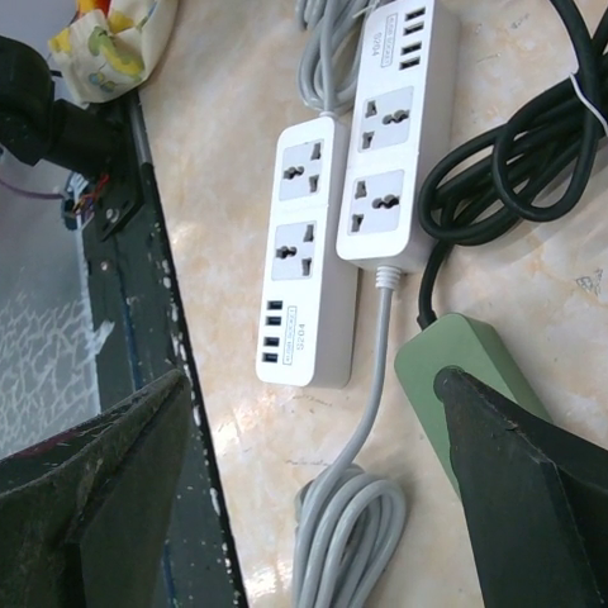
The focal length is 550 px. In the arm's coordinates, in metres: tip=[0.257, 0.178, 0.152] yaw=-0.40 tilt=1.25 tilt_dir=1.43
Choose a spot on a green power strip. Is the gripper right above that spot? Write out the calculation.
Green power strip: at (460, 342)
Going straight down, the gripper lands at: (510, 422)
Error right in the picture ≈ -0.009 m
Error up in the picture ≈ 0.035 m
Picture right, in the arm's axes = (cos(yaw), sin(yaw)) = (cos(-0.40), sin(-0.40)) = (0.921, -0.389)
Picture up, in the arm's axes = (-sin(yaw), cos(yaw)) = (0.389, 0.921)
Move = error right · picture right + error up · picture up = -0.009 · (0.921, -0.389) + 0.035 · (0.389, 0.921) = (0.005, 0.036) m
New position = tip + move = (0.257, 0.178) + (0.005, 0.036) = (0.262, 0.214) m
Distance to move = √(0.005² + 0.036²) = 0.036 m
Lined up (within 0.02 m)? 0.036 ≥ 0.02, so no
